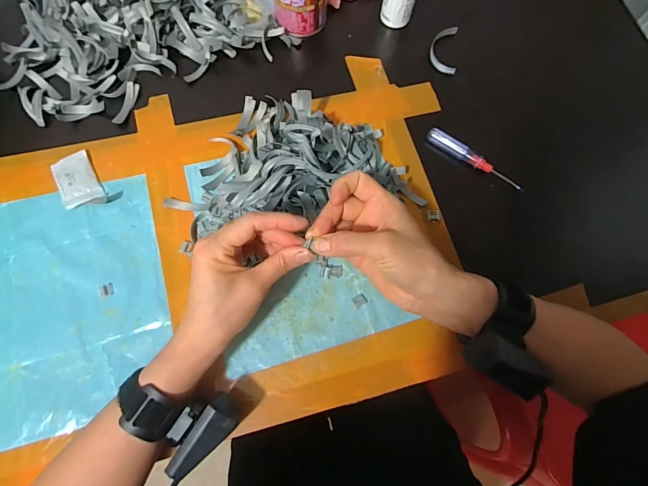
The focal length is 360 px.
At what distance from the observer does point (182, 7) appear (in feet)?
1.45

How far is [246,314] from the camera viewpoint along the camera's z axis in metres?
0.29

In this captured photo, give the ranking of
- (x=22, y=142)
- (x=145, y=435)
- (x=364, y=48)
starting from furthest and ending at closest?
(x=364, y=48), (x=22, y=142), (x=145, y=435)

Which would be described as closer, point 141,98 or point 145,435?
point 145,435

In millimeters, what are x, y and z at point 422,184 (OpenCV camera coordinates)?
(112, -67, 413)

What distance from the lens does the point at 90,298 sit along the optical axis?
36.5 cm

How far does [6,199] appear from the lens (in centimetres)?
40.1

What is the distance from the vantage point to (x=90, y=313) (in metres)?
0.36

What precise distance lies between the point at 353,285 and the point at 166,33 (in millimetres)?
379

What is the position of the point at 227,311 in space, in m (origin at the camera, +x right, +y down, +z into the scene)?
(-0.076, 0.054, 0.286)

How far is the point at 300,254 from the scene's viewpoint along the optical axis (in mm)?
307

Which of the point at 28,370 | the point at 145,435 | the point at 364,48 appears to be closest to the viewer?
the point at 145,435

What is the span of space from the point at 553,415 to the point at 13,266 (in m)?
0.73

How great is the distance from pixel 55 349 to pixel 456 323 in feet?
1.24

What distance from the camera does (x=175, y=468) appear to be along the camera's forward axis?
11.92 inches

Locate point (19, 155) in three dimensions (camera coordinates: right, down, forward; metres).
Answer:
(-0.344, -0.099, 0.410)

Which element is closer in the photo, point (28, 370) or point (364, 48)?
point (28, 370)

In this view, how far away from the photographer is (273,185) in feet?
1.22

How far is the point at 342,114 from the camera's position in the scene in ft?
1.44

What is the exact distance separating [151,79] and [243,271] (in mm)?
301

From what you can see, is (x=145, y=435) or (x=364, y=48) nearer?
(x=145, y=435)

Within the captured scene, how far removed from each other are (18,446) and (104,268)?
17.0 centimetres

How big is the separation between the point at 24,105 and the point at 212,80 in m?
0.21
